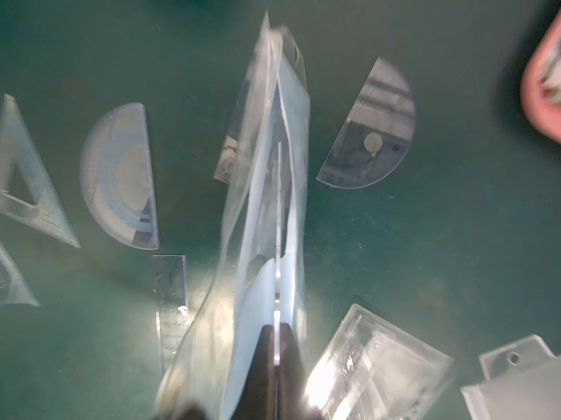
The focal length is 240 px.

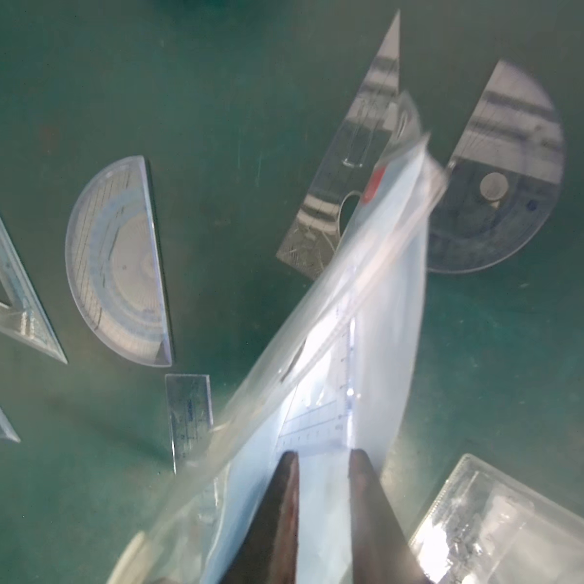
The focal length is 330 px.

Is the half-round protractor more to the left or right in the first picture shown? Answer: left
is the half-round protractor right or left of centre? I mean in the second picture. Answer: right
